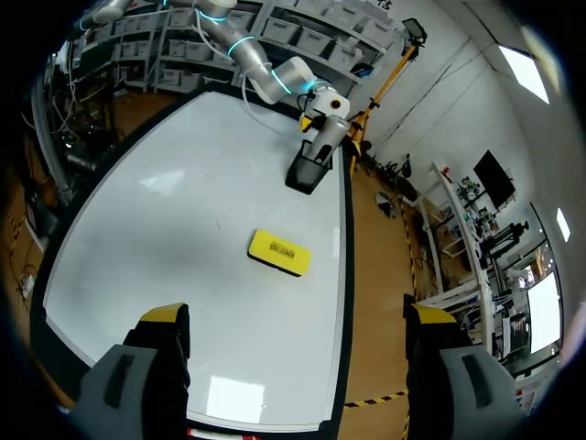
Estimate, in the real 3D scene, the distance from the eraser located at (278, 252) to the spot at pixel (250, 126). I need it in mm. Leave out the unit.
430
By how much does the camera's distance to the spot at pixel (297, 67) exceed its distance to the eraser located at (278, 252) (mm)? Leave out the unit.
52
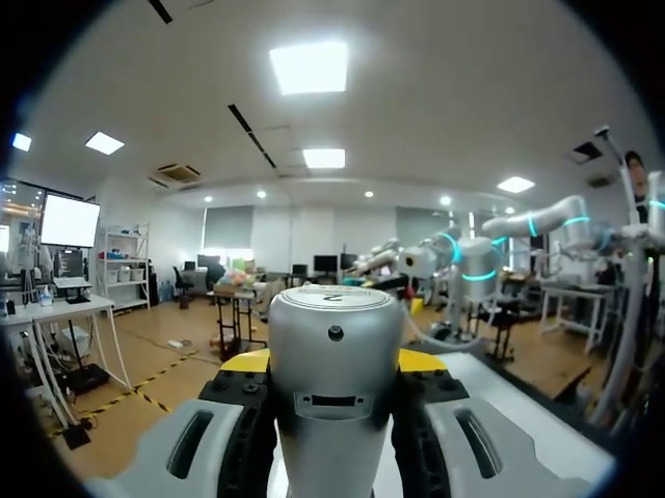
Estimate, in the real 3D scene, the distance from the spot at pixel (185, 163) to the probe located at (335, 358). I need it in mm. Leave out the unit.
3996
By how much does the camera's distance to the spot at pixel (159, 159) exceed its distance to the spot at pixel (428, 100) (mm)? Leave out the unit.
746
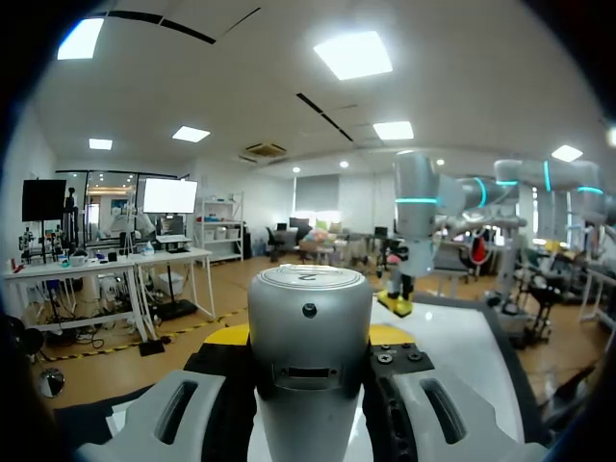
Estimate, in the real 3D scene, the distance from the probe located at (310, 318) to the spot at pixel (270, 367). I need it in mm. Leave out the unit.
29
